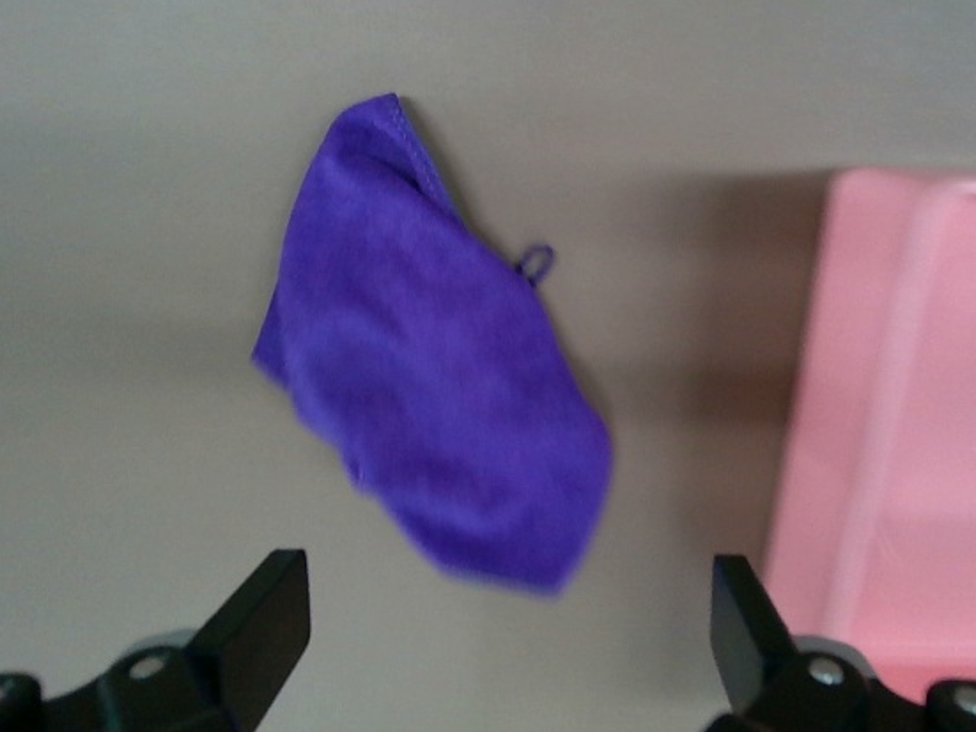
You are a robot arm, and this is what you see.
Question: If you stood in front of the camera, facing it, which way, right or left, would you turn your head to look straight at the pink bin at (950,529)?
Answer: left

Question: A puck slides from the pink bin at (950,529) horizontally toward the right border of the image. Will it go over the image's central vertical line?
Answer: no

